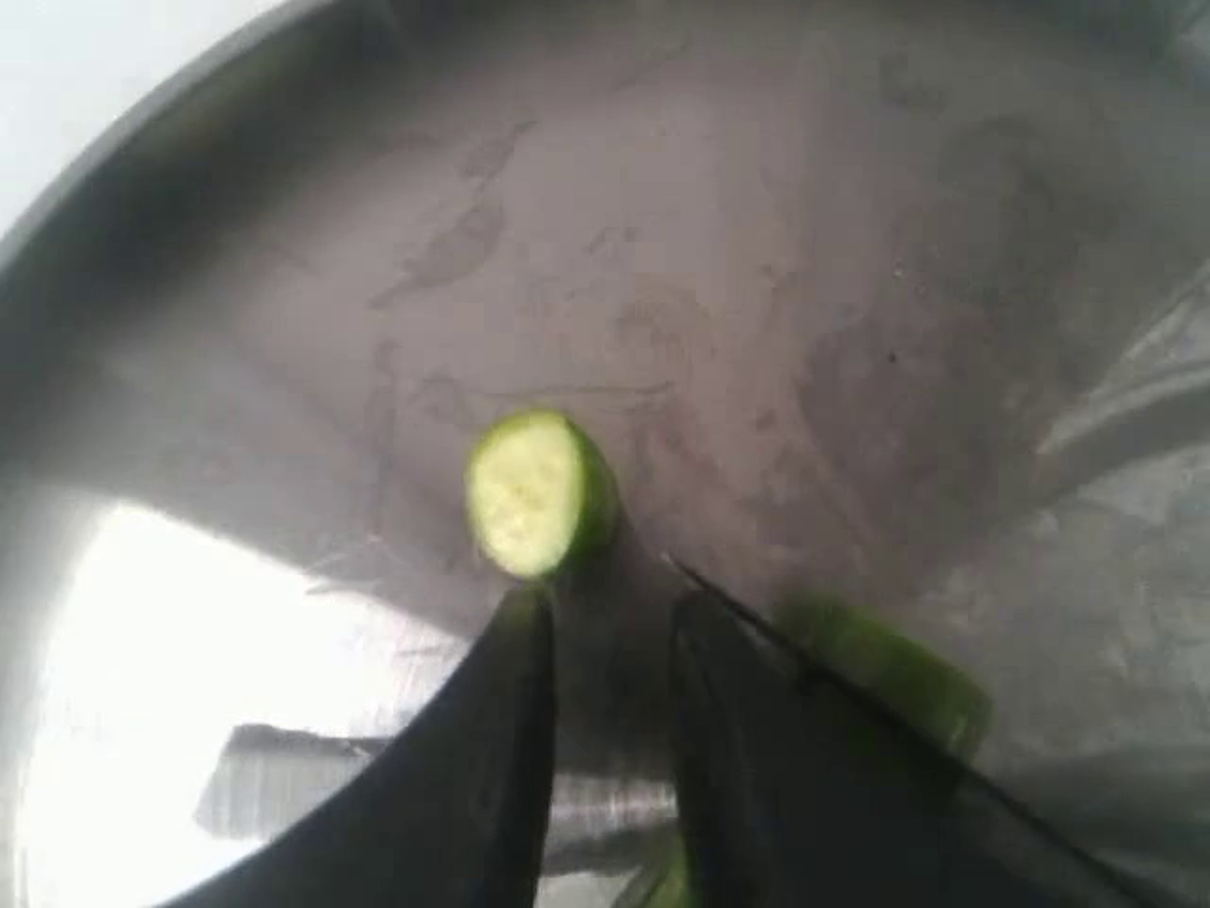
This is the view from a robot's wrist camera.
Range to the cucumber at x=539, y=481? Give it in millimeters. 123 millimetres
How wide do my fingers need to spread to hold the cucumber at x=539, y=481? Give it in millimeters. 20 millimetres
